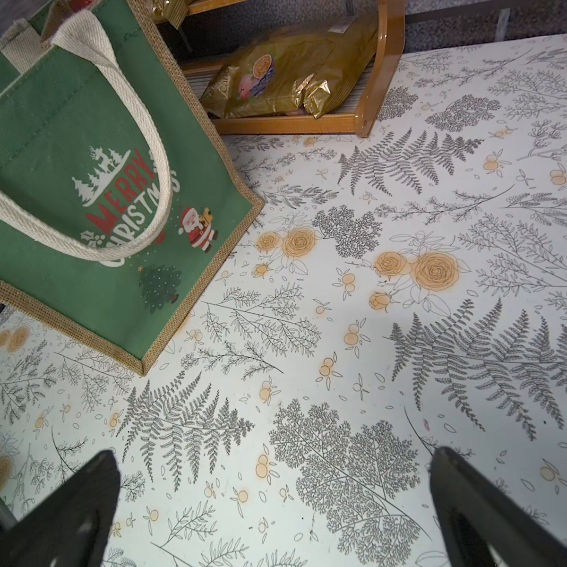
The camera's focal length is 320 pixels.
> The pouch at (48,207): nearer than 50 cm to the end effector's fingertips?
yep
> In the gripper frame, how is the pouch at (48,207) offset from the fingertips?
17.4 cm left, then 2.9 cm up, then 18.2 cm forward
